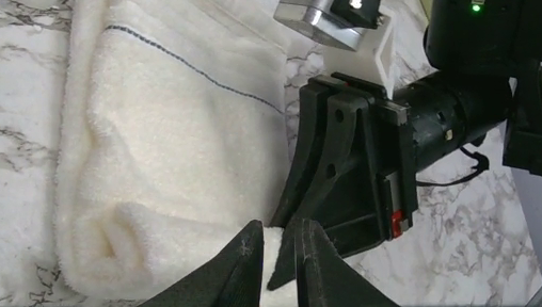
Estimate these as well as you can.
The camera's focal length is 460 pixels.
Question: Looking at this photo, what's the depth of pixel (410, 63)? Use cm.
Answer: 56.8 cm

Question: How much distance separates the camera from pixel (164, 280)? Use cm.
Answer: 20.4 cm

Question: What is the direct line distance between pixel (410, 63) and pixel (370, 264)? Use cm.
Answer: 28.2 cm

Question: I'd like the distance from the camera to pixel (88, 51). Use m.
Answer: 0.249 m

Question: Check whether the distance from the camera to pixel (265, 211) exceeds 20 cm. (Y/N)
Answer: Y

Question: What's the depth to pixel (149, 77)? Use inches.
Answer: 10.3 in

